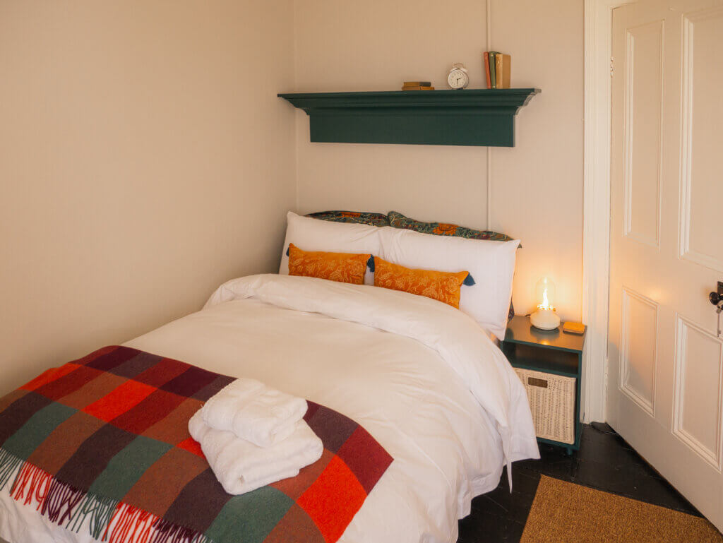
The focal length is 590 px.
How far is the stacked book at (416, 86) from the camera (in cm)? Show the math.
Opposite edges: (401, 87), (434, 87)
Real size ≈ 16.4 cm
Apparent size = 434 - 401 = 33 px
Distance from the camera = focal length · real size / apparent size = 590 · 16.4 / 33 = 293.2 cm
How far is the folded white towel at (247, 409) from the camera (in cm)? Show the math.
Opposite edges: (208, 399), (292, 431)
Real size ≈ 24.7 cm
Apparent size = √((292 - 208)² + (431 - 399)²) = 90 px
Distance from the camera = focal length · real size / apparent size = 590 · 24.7 / 90 = 161.9 cm
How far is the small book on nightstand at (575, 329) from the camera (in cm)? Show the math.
Opposite edges: (562, 326), (585, 329)
Real size ≈ 11.2 cm
Apparent size = √((585 - 562)² + (329 - 326)²) = 23 px
Distance from the camera = focal length · real size / apparent size = 590 · 11.2 / 23 = 287.3 cm
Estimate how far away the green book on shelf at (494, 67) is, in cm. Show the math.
Opposite edges: (494, 51), (491, 88)
Real size ≈ 17.3 cm
Apparent size = √((494 - 491)² + (88 - 51)²) = 37 px
Distance from the camera = focal length · real size / apparent size = 590 · 17.3 / 37 = 275.9 cm
